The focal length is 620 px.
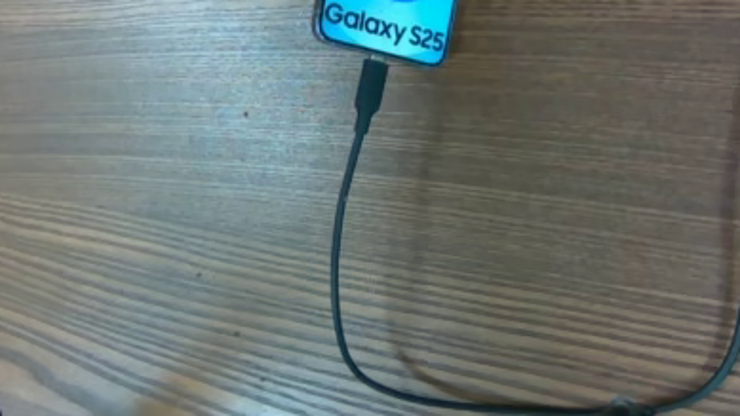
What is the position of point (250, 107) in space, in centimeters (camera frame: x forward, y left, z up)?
(35.1, 7.0, 5.8)

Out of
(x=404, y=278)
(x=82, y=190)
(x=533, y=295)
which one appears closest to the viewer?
(x=533, y=295)

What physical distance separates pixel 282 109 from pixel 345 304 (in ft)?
0.375

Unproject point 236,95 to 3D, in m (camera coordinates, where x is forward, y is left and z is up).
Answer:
(0.354, 0.078, 0.065)

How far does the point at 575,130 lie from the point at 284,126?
151mm

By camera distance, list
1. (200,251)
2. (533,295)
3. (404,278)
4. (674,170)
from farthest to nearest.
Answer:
(200,251)
(404,278)
(533,295)
(674,170)

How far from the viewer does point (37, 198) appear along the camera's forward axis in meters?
0.412

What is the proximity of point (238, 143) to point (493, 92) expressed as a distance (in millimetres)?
145

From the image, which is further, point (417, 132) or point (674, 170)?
point (417, 132)

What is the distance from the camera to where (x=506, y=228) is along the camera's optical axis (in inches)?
12.11

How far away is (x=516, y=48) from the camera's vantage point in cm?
30.2

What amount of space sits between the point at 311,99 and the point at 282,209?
64mm

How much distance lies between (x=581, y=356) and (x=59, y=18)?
38.0cm

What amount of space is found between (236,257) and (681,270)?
0.742 ft

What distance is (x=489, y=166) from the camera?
1.012 feet

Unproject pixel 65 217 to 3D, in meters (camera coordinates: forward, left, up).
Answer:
(0.403, 0.209, -0.007)

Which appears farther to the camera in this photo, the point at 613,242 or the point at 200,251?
the point at 200,251

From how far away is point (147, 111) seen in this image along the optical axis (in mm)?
376

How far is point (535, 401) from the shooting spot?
0.307 m

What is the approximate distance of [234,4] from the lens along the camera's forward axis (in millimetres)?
352

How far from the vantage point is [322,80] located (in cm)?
33.5

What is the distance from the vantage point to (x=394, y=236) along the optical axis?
32.6 centimetres

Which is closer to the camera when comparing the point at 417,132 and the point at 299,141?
the point at 417,132
